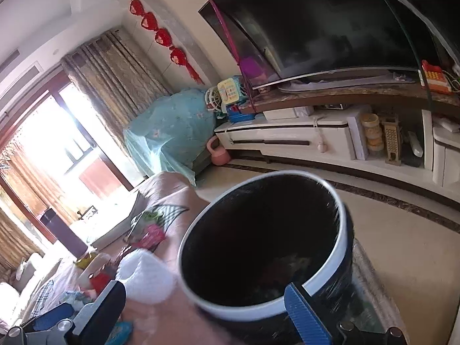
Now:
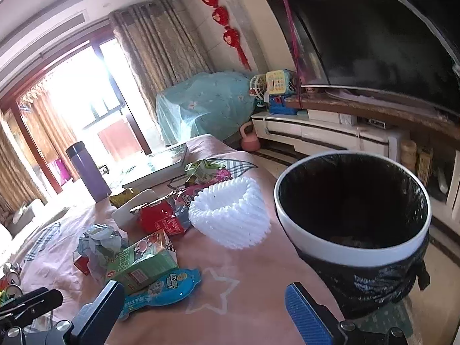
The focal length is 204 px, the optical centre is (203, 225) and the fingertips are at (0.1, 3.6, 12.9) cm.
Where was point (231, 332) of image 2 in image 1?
out of view
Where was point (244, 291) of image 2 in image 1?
[157, 338]
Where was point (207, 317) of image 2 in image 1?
out of view
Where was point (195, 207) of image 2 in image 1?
[120, 275]
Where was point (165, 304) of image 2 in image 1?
out of view
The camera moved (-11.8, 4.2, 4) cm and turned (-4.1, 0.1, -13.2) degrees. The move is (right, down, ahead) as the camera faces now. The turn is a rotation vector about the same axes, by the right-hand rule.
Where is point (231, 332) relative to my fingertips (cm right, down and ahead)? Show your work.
In image 1: out of view, so can't triangulate
Depth by eye ≈ 14.7 cm
Right of the camera ≈ 2.3 cm
Down from the camera ≈ 8.7 cm
Offset = (right, down, depth) - fingertips = (2.3, 8.7, 14.7) - (0.1, 3.6, 12.9) = (2.2, 5.1, 1.8) cm
Between the fingers? no
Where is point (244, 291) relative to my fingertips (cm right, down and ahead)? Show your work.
In image 1: (157, 338)
Lens distortion: too large to triangulate
Depth by eye ≈ 17.3 cm
Right of the camera ≈ 3.7 cm
Down from the camera ≈ 5.9 cm
Offset = (right, down, depth) - fingertips = (3.7, 5.9, 17.3) - (0.1, 3.6, 12.9) = (3.6, 2.3, 4.4) cm
Between the fingers? no
